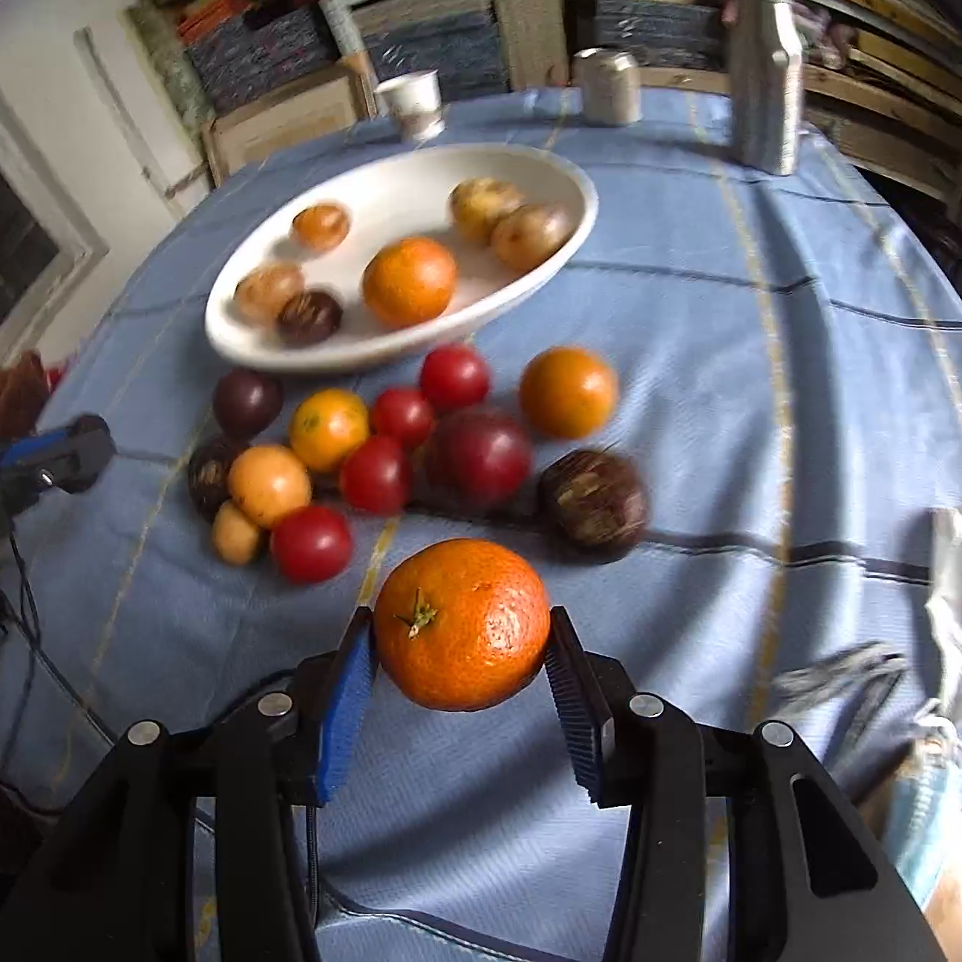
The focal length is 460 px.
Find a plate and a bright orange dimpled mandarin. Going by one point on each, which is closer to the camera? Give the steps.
Plate: at (396, 196), depth ≈ 30.6 cm
Bright orange dimpled mandarin: at (569, 387), depth ≈ 15.9 cm
Comparison: 15.9 < 30.6
Closer: bright orange dimpled mandarin
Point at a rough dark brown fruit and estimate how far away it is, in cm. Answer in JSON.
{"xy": [594, 497], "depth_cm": 14.7}
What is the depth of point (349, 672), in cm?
8.8
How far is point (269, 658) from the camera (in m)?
0.17
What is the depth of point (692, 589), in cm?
14.3
